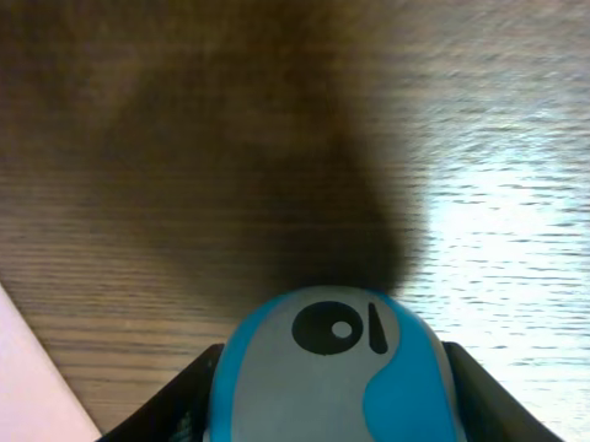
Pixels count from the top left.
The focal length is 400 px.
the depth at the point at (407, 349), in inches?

~3.1in.

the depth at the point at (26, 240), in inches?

~4.0in.

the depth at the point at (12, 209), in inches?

~3.8in.

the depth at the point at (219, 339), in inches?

~4.8in.

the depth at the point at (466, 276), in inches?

~3.9in.

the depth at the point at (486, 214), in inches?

~3.4in.

